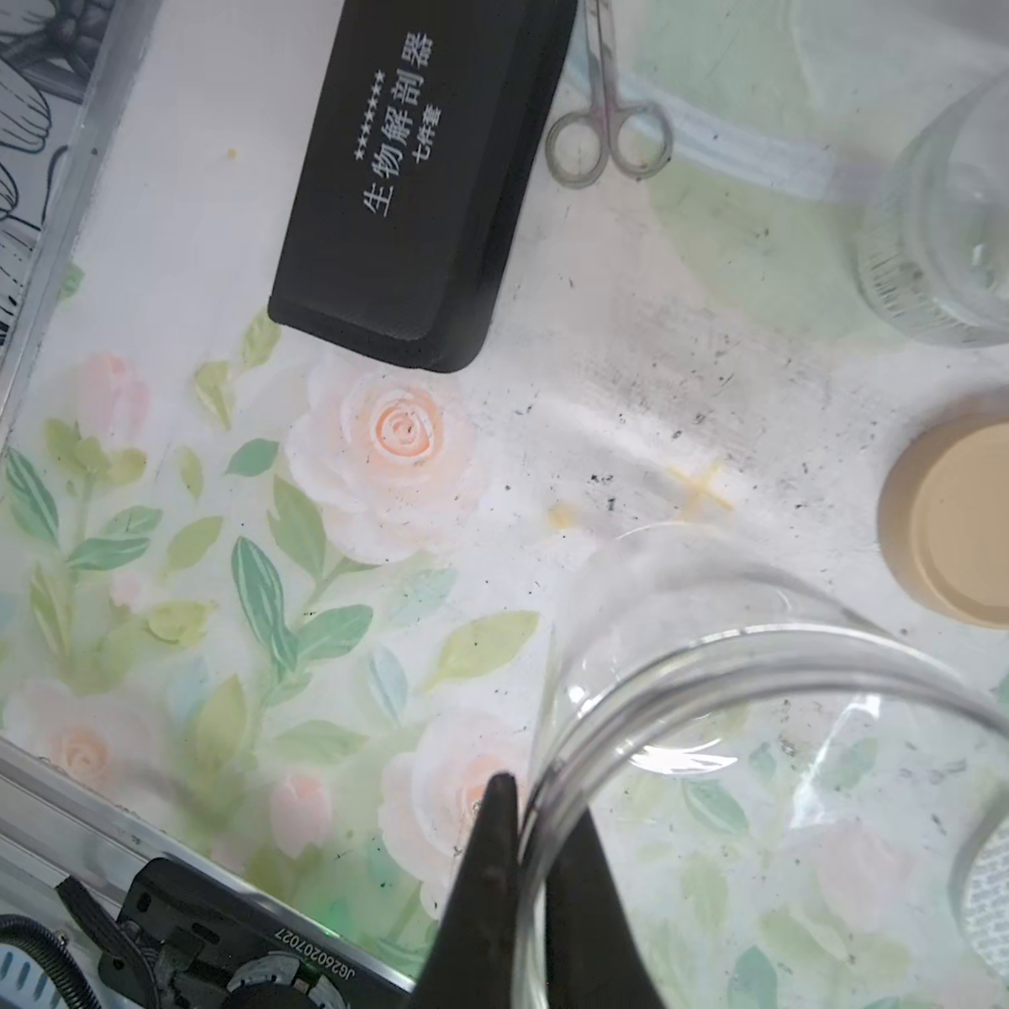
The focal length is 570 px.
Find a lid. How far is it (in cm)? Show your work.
Pixel: (1001, 520)
Endpoints: (998, 419), (998, 626)
Span in the image = 626 - 419 = 207 px
True span ≈ 8.0 cm
Depth = focal length · true span / span in the image = 570 · 8.0 / 207 = 22.0 cm
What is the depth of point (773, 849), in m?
0.255
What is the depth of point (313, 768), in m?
0.278
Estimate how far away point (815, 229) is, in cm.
23.7
